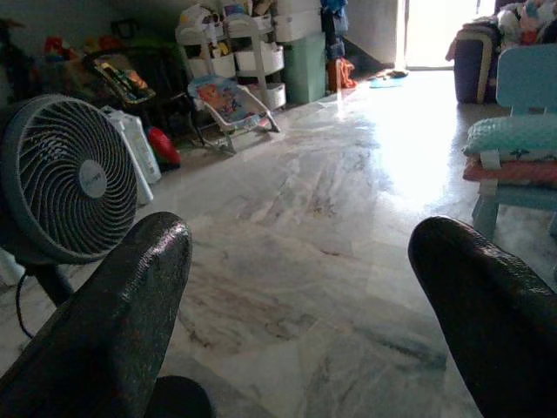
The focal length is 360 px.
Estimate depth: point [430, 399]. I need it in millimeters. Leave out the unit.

876

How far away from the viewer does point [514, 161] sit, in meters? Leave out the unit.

1.051

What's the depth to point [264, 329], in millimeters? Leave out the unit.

1121

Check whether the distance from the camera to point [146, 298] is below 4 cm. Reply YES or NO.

NO

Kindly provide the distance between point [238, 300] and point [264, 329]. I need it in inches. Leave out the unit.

6.7

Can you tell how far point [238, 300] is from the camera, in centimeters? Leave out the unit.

124.7

